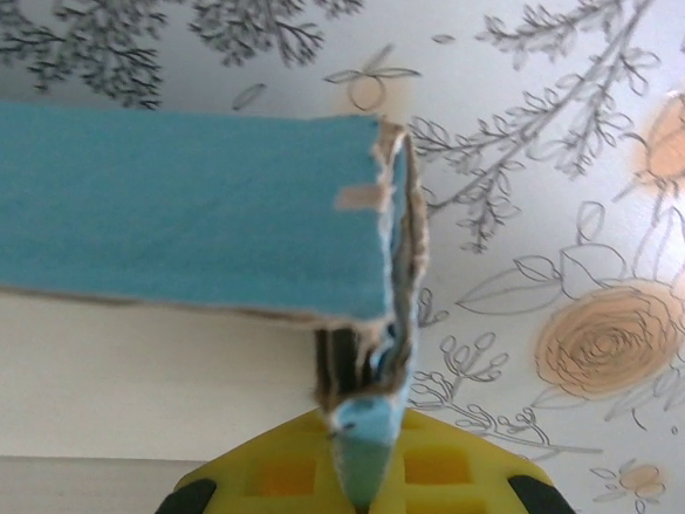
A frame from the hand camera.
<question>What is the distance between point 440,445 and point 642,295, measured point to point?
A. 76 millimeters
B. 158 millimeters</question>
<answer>A</answer>
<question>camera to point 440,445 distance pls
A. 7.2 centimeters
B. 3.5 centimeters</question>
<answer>A</answer>
